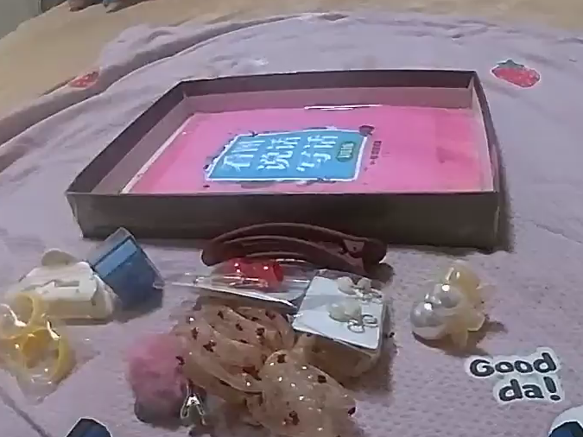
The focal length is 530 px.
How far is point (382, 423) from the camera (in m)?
0.23
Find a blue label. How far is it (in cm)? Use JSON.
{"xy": [298, 155], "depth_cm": 42.8}
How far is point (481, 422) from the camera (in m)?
0.23
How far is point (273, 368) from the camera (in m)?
0.23
